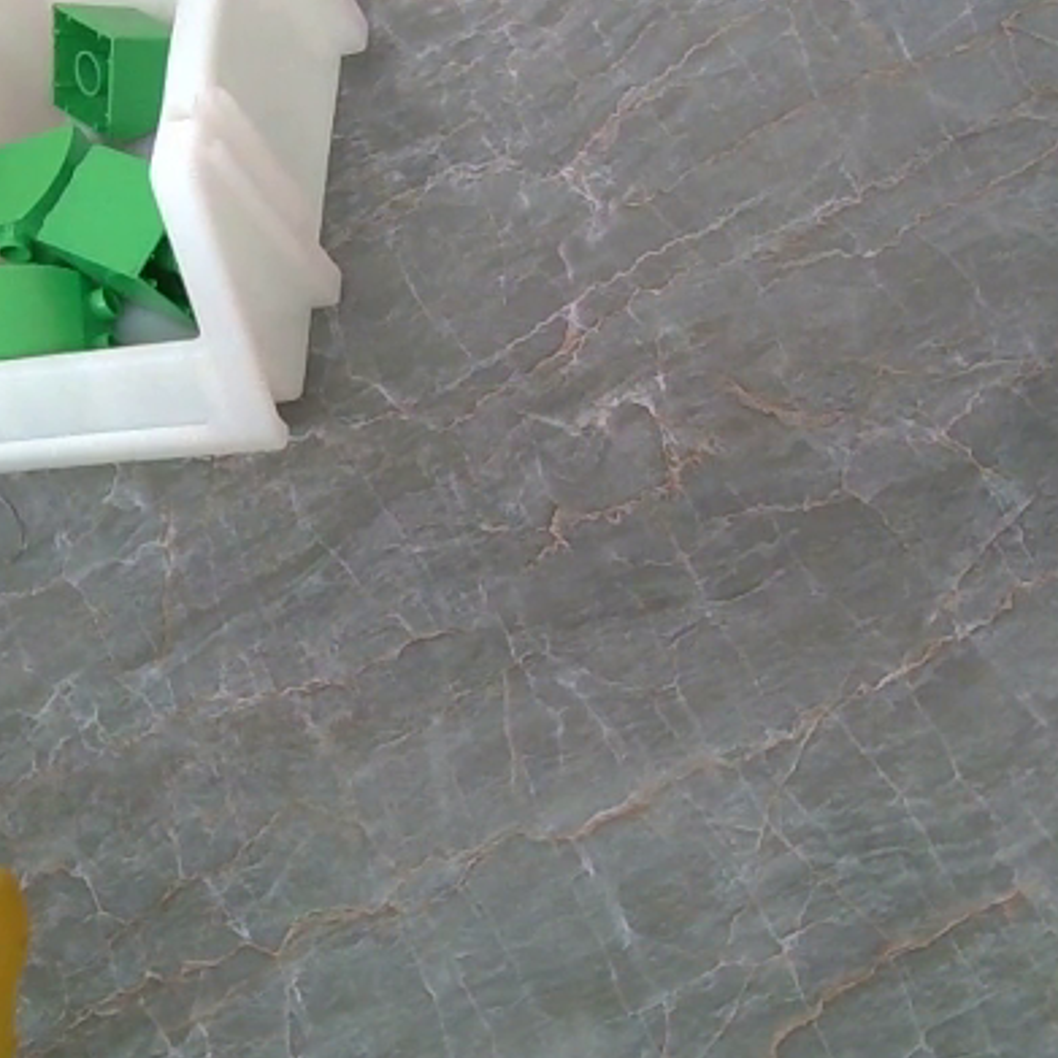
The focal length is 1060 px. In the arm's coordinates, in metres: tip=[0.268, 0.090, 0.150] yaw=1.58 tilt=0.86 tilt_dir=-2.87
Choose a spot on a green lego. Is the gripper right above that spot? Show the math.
Green lego: pixel (109, 47)
Spot straight below the gripper: (752, 924)
Offset right in the image: about -0.171 m
Offset up in the image: about 0.248 m
Image right, in the arm's axes = (cos(yaw), sin(yaw)) = (cos(1.58), sin(1.58)) = (-0.009, 1.000)
Image up, in the arm's axes = (-sin(yaw), cos(yaw)) = (-1.000, -0.009)
Move = offset right * image right + offset up * image up = -0.171 * (-0.009, 1.000) + 0.248 * (-1.000, -0.009) = (-0.246, -0.173) m
Goal = tip + move = (0.268, 0.090) + (-0.246, -0.173) = (0.022, -0.083) m
Length of the move = sqrt((-0.246)^2 + (-0.173)^2) = 0.301 m
Lined up (within 0.02 m)? 0.301 >= 0.02, so no
